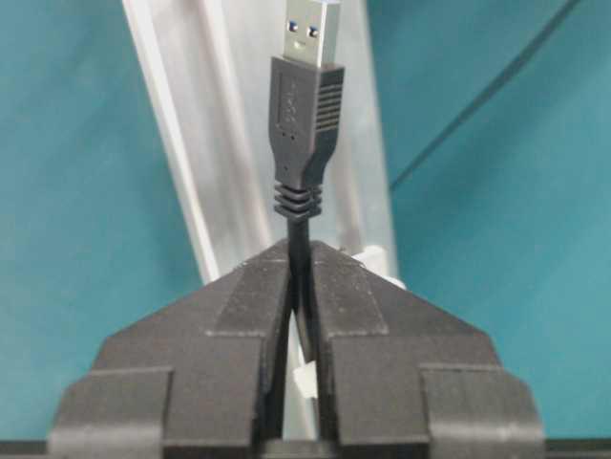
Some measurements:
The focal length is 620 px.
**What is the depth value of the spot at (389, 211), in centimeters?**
21.1 centimeters

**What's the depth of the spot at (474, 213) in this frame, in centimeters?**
24.4 centimeters

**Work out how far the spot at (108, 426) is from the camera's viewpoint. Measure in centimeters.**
7.8 centimeters

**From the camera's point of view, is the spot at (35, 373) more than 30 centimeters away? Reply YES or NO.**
NO

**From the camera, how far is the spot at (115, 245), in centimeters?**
19.7 centimeters

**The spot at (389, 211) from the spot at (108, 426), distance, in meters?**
0.147 meters

